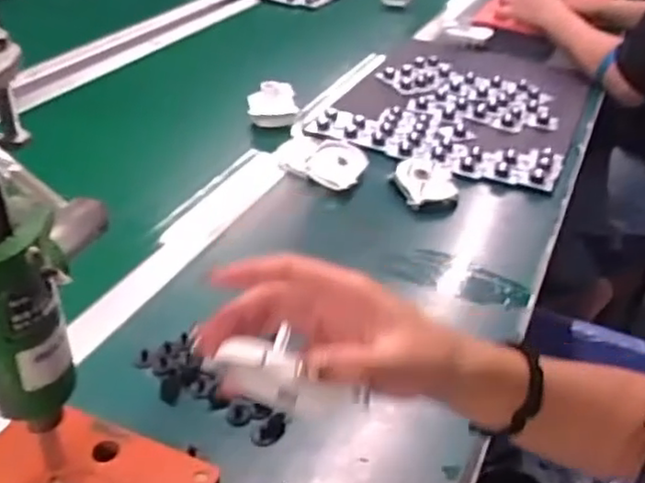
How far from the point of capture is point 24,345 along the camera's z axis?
30.7cm

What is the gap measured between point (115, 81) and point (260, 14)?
448 mm

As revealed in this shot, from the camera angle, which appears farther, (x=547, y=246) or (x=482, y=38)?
(x=482, y=38)

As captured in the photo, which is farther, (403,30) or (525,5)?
(403,30)

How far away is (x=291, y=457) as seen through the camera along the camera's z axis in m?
0.513

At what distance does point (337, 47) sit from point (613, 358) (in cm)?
96.2

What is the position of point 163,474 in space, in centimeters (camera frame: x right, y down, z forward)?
(-10.1, 14.8, 42.3)

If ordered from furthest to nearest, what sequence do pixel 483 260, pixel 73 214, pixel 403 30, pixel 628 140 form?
1. pixel 403 30
2. pixel 628 140
3. pixel 483 260
4. pixel 73 214

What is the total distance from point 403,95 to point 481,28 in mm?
320

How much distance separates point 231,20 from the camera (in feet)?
4.616

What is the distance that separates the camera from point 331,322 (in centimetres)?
38.3

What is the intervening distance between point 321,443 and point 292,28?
3.772ft

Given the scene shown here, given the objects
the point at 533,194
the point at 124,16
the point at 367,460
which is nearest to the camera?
the point at 367,460

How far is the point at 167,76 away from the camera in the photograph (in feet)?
4.111

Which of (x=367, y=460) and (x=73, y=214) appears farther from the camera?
(x=367, y=460)

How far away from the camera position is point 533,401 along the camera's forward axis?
425 millimetres

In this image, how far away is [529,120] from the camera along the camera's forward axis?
1.004 meters

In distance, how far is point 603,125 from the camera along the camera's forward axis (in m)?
1.135

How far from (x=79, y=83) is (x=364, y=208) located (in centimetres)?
58.3

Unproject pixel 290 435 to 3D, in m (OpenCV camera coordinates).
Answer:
(-0.025, 0.154, 0.525)

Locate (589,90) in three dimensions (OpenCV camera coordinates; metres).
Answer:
(0.440, -0.249, 1.095)

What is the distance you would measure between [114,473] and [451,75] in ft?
2.939

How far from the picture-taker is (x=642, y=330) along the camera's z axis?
5.140 ft
